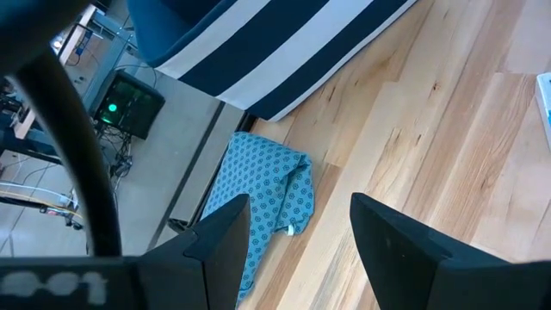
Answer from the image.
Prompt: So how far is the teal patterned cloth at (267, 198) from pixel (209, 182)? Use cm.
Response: I get 18.4 centimetres.

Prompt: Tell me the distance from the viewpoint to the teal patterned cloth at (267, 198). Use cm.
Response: Looks like 41.1 centimetres.

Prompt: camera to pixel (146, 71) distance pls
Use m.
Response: Close to 3.041 metres.

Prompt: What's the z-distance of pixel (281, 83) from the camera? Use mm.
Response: Around 422 millimetres.

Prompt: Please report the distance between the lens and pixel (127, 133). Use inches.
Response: I'd say 107.9 inches.

